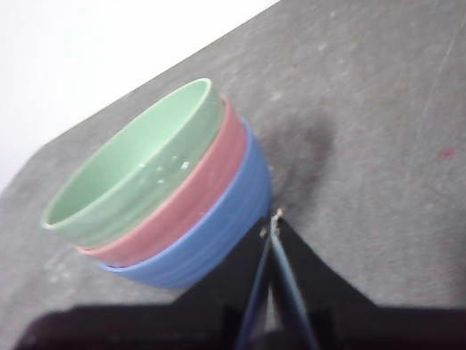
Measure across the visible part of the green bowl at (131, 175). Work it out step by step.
Actual span ≈ 12.7 cm
Edge pixels: (63, 237), (218, 95)
Apparent span = sqrt((218 - 63)^2 + (237 - 95)^2) = 210 px
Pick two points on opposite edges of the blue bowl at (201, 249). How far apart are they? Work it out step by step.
Actual span ≈ 11.2 cm
Edge pixels: (141, 282), (264, 159)
Apparent span = sqrt((264 - 141)^2 + (282 - 159)^2) = 174 px
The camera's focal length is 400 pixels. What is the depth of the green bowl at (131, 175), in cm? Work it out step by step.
Distance = focal length * actual span / apparent span = 400 * 12.7 / 210 = 24.2 cm
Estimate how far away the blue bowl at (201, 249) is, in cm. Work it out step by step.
Distance = focal length * actual span / apparent span = 400 * 11.2 / 174 = 25.7 cm
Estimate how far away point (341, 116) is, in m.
0.374
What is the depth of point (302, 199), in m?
0.324
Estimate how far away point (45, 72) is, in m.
0.898
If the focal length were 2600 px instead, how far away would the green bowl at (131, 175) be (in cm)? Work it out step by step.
Distance = focal length * actual span / apparent span = 2600 * 12.7 / 210 = 157.2 cm
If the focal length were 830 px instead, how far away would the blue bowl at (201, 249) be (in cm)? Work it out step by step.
Distance = focal length * actual span / apparent span = 830 * 11.2 / 174 = 53.4 cm
